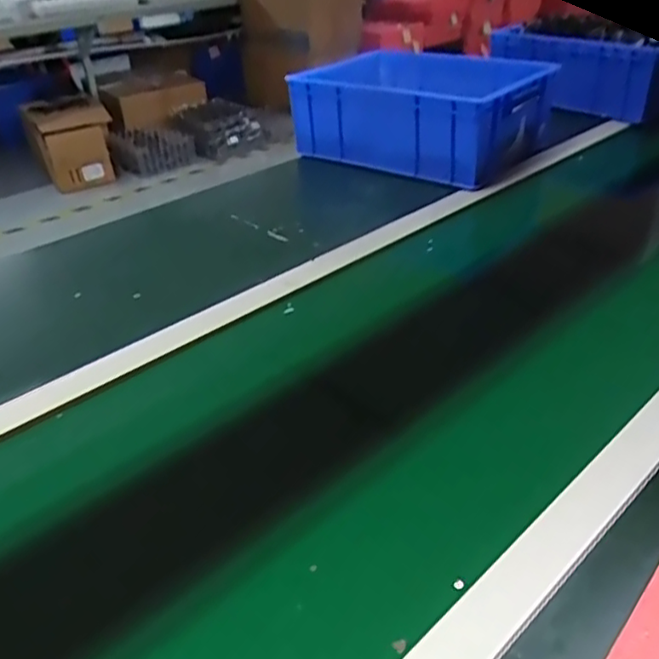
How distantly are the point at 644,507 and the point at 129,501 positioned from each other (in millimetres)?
552

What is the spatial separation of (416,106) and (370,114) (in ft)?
0.398

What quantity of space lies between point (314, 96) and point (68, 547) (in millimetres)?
829

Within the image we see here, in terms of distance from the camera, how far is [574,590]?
0.431m

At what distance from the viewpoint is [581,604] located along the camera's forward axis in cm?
42.9

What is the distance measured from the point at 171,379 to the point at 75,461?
14.1cm

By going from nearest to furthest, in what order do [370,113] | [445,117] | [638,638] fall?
1. [638,638]
2. [445,117]
3. [370,113]

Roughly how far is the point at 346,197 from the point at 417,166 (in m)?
0.185

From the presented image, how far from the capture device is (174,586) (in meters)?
0.769

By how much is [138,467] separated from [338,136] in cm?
68.9

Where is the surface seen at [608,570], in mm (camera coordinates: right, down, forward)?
(197, 171, 453)

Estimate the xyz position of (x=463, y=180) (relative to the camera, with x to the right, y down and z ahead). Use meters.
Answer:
(0.212, -0.235, 1.016)

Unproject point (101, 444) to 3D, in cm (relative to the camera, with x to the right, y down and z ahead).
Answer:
(-26.3, 13.2, 74.1)

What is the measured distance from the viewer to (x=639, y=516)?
50.2 cm

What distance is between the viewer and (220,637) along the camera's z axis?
0.771 metres

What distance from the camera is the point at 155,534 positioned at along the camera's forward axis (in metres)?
0.769

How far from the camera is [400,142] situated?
1.065 metres

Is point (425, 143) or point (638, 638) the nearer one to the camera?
point (638, 638)

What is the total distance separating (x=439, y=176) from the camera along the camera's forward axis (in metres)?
1.057

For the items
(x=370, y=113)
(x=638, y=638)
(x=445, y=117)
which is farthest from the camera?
(x=370, y=113)

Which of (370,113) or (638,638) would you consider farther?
(370,113)

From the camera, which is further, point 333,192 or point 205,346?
point 333,192

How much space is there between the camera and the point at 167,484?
30.39 inches
